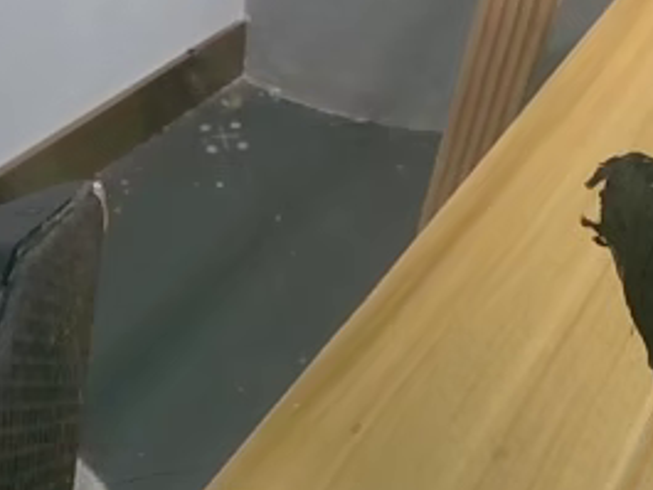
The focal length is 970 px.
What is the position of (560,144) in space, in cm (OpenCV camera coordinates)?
(9.9, -4.4, 41.7)

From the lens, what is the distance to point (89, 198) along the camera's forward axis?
9.6 centimetres

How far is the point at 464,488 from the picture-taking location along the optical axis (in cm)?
30.6

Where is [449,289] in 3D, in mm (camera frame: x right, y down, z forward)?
(43, 15, 355)

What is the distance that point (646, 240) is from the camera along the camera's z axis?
0.312 feet

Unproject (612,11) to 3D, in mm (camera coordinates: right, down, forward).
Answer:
(146, -120, 491)

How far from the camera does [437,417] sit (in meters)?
0.321

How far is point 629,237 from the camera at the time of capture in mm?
100

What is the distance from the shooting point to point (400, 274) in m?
0.356

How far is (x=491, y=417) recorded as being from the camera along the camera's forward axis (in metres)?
0.324

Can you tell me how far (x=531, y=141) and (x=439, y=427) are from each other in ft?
0.492

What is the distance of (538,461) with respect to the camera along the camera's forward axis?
31.7 cm

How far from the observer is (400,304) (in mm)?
347
